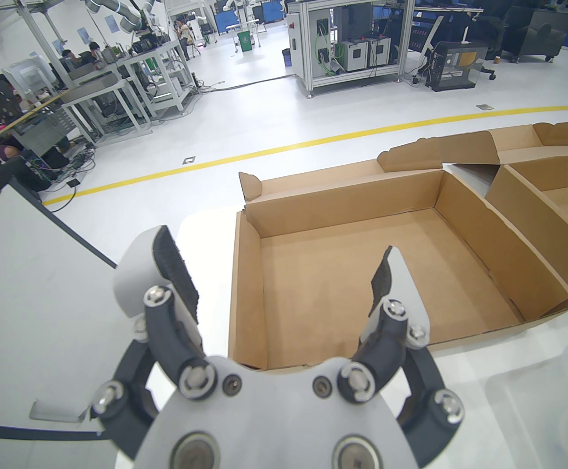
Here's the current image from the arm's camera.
the depth at point 128,173? No need to be exact.
2.3m.

How far is it from point 412,27 over to point 62,155? No need to be exact.
4.9m.

am i right that point 65,192 is further from camera than point 437,211
(yes/no)
Yes.

What's the distance from my viewpoint to point 412,27? No need to be exact.
2.3m.

If I'm looking through this camera, how far away is point 62,155? No need to be exact.
2.8m.

